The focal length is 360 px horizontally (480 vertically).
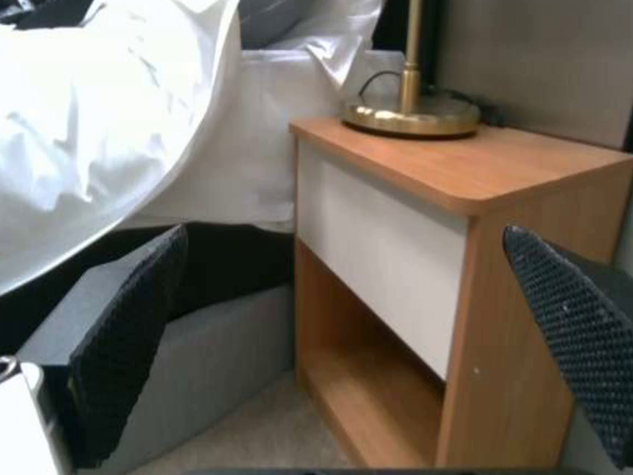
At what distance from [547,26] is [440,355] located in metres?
0.407

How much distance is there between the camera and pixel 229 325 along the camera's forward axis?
72.0 cm

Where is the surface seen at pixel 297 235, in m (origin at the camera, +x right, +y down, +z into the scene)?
(-0.036, -0.004, 0.695)

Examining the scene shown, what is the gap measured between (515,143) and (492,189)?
20.6 cm

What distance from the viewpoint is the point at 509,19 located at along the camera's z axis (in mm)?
572

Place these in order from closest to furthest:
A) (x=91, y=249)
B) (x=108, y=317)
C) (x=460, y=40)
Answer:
(x=108, y=317)
(x=91, y=249)
(x=460, y=40)

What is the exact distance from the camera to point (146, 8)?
0.469m

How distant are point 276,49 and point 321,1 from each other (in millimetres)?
96

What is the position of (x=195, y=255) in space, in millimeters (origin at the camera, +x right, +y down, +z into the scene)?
(-214, 23, 637)

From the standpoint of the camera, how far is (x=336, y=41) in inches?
23.60

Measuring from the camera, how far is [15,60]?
16.94 inches

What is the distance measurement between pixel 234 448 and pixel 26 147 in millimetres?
523

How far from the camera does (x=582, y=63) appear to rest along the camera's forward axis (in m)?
0.499

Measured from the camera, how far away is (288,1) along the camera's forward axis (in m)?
0.585

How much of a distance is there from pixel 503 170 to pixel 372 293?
0.671ft

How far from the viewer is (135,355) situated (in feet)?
0.301

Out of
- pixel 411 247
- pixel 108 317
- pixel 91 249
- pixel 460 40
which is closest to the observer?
pixel 108 317

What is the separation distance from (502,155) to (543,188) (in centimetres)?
8.5

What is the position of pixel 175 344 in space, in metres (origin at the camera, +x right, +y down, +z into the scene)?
(-0.260, 0.148, 0.661)

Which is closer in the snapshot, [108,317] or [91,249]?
[108,317]

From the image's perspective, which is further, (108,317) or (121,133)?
(121,133)

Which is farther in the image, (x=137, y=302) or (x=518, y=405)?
(x=518, y=405)

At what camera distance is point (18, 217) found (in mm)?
431
